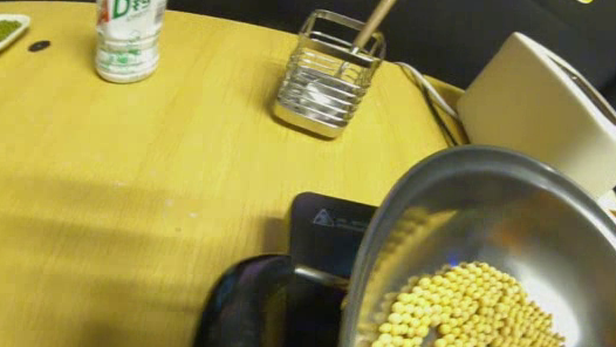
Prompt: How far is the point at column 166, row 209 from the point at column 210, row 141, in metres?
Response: approx 0.089 m

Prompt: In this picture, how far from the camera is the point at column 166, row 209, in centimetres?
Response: Around 25.1 cm.

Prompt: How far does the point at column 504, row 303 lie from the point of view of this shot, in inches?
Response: 8.8 in or so.

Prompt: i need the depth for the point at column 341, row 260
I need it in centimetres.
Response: It's roughly 20.0 cm from the lens.

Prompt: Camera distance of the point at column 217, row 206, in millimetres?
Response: It's about 267 mm away.

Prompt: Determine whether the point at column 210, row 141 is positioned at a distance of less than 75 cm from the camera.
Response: yes

